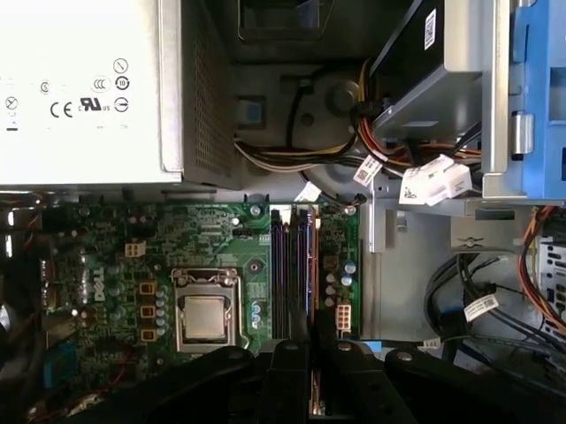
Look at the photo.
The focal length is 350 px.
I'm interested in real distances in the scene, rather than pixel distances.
d(the point at (523, 347), the point at (485, 299)): 65 mm
the point at (155, 262) z-depth: 270 mm
sensor-to-point at (485, 299) distance: 248 mm
the point at (523, 347) rearward offset from the point at (159, 404): 188 mm
measured depth of the point at (164, 173): 124 mm
distance from camera to the point at (536, 355): 278 mm
